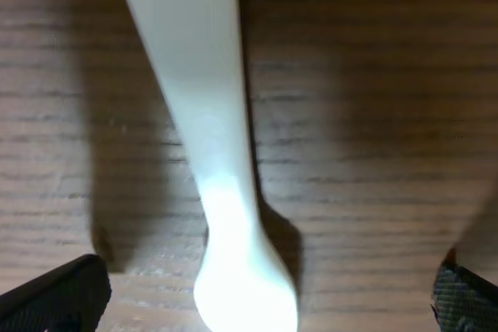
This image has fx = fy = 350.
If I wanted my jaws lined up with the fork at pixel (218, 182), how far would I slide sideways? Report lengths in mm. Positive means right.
-11
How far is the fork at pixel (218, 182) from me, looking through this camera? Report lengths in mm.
80
